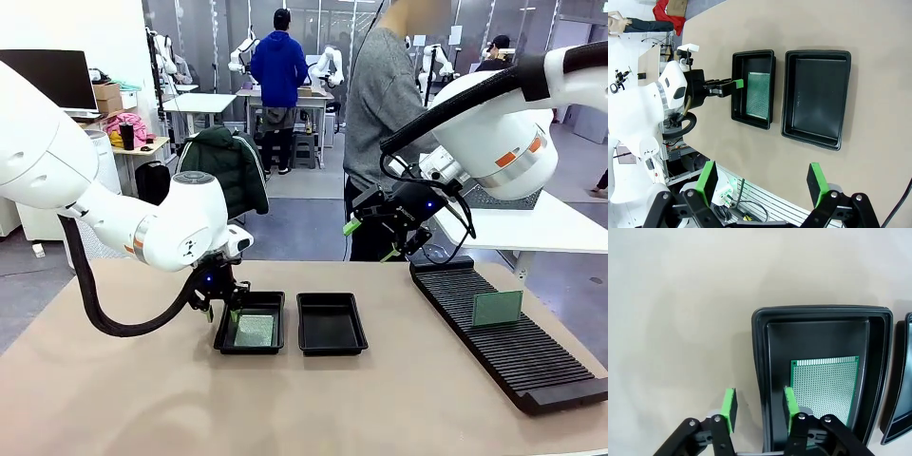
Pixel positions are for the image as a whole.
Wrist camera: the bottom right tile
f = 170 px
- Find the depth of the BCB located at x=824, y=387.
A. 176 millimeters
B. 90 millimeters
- A
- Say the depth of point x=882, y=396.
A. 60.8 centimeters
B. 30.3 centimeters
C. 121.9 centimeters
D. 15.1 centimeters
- D
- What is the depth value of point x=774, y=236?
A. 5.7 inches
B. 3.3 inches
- A
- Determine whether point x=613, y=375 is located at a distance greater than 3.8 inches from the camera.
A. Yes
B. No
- A
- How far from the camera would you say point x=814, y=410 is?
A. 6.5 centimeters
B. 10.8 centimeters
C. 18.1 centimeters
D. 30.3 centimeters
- C
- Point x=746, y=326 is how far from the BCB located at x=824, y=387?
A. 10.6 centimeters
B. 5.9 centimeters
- A
